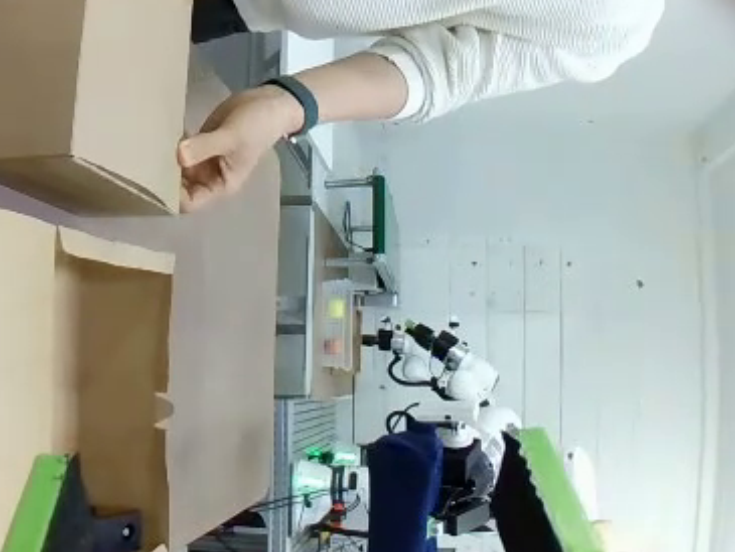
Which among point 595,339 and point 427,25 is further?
point 595,339

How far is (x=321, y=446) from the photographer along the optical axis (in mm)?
2473

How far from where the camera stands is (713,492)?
3.217 meters

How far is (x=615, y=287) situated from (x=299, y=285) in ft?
6.173

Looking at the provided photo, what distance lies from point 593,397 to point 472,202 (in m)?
1.141

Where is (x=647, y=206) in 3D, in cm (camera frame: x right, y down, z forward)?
(145.1, -35.0, 358.2)

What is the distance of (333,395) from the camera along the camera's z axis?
2.464 m

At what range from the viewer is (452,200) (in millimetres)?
3675

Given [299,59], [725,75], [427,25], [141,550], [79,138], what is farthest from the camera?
[725,75]

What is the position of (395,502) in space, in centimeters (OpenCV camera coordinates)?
(3.4, 23.7, 74.6)

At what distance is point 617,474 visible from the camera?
336.7 centimetres

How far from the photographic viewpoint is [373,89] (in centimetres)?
75.0

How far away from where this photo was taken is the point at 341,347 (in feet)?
7.978

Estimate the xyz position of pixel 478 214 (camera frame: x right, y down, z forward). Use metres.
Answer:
(0.563, -0.306, 3.655)

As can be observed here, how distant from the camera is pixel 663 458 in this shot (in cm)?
335.4

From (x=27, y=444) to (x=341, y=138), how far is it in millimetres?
2281

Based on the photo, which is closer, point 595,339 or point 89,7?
point 89,7

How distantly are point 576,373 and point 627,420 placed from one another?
0.347 metres

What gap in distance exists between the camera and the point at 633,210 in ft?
11.761

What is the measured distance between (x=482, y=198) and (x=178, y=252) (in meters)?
3.008

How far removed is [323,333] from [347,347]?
0.846 feet

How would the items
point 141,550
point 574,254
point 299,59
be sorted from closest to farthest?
point 141,550 < point 299,59 < point 574,254

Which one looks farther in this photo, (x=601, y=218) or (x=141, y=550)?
(x=601, y=218)
